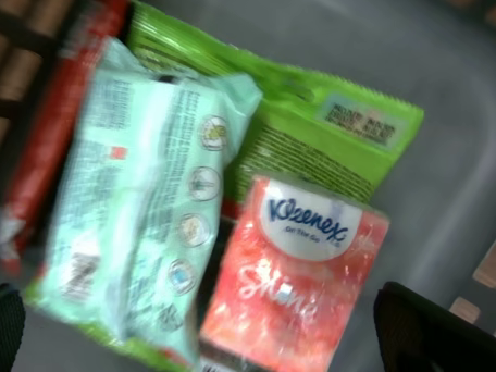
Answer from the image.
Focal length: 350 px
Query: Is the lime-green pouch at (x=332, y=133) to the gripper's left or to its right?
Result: right
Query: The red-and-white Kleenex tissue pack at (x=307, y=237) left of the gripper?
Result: no
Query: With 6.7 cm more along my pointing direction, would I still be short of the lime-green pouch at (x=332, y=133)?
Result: yes
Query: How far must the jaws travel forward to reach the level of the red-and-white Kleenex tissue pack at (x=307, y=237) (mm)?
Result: ~38 mm
